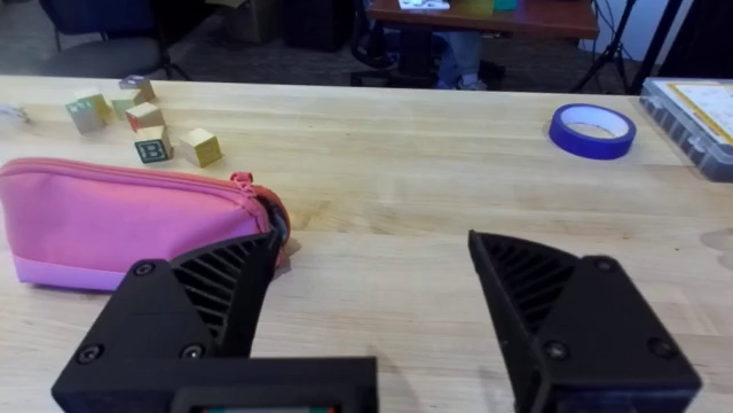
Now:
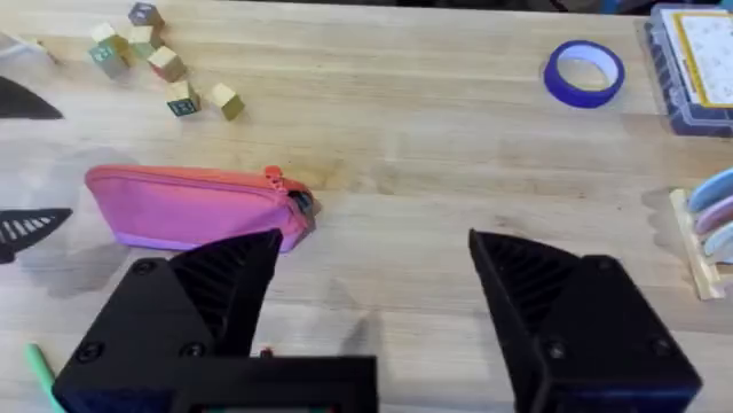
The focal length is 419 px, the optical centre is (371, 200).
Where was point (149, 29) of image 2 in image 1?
[136, 91]
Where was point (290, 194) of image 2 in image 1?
[259, 198]
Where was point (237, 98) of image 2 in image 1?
[216, 141]
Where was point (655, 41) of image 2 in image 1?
[656, 106]
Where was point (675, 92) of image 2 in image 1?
[696, 139]
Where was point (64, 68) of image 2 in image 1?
[36, 127]
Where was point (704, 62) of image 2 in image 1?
[716, 114]
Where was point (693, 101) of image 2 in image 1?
[720, 142]
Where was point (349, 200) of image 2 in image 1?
[337, 240]
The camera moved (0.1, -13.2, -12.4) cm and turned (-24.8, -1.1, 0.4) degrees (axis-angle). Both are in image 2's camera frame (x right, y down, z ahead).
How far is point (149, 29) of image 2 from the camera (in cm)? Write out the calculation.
Match in image 1: (136, 91)
Lens distortion: small
With the camera's turn undone = (136, 91) rotated by (24.8, 1.1, -0.4) degrees = (88, -138)
Disparity in y = -138 - 29 = -167 px
Pixels from centre = -138 - 200 = -338 px
Depth = (focal length · move down - pixels from centre · move ahead) / disparity = (419 · (-13.2) - (-338) · (-12.4)) / (-167) = (-5530.8 - 4191.2) / (-167) = -9722 / (-167) = 58.2 cm
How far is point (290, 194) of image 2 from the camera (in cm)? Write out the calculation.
Match in image 1: (259, 198)
Lens distortion: small
With the camera's turn undone = (259, 198) rotated by (24.8, 1.1, -0.4) degrees = (256, 5)
Disparity in y = 5 - 194 = -189 px
Pixels from centre = 5 - 200 = -195 px
Depth = (focal length · move down - pixels from centre · move ahead) / disparity = (419 · (-13.2) - (-195) · (-12.4)) / (-189) = (-5530.8 - 2418) / (-189) = -7948.8 / (-189) = 42.1 cm
